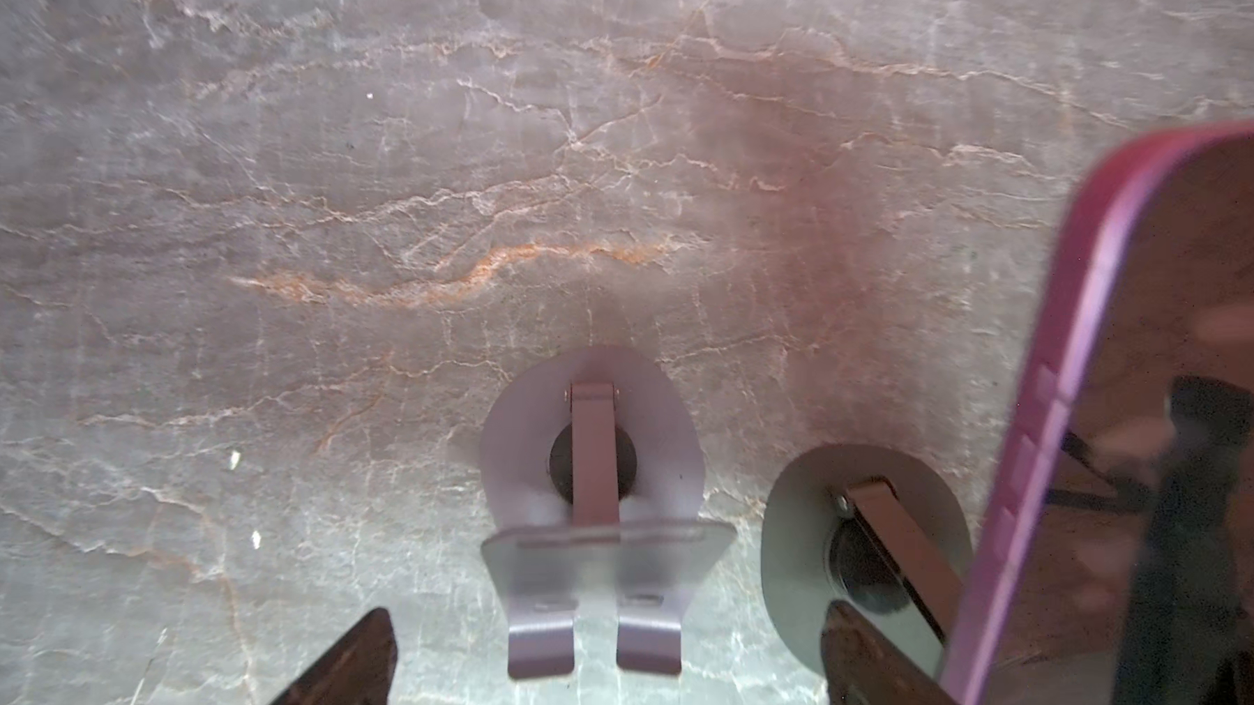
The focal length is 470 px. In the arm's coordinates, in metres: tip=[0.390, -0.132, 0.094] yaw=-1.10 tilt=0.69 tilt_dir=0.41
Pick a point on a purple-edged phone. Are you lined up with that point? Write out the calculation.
Purple-edged phone: pixel (1127, 547)
Spot straight below the gripper: (593, 560)
Error right in the image: about 0.097 m
Error up in the image: about 0.017 m
Image right, in the arm's axes = (cos(yaw), sin(yaw)) = (cos(-1.10), sin(-1.10)) = (0.454, -0.891)
Image up, in the arm's axes = (-sin(yaw), cos(yaw)) = (0.891, 0.454)
Move = error right * image right + error up * image up = 0.097 * (0.454, -0.891) + 0.017 * (0.891, 0.454) = (0.059, -0.079) m
Target = tip + move = (0.390, -0.132) + (0.059, -0.079) = (0.449, -0.211) m
Length of the move = sqrt(0.059^2 + (-0.079)^2) = 0.099 m
Lined up (within 0.02 m)? 0.099 >= 0.02, so no
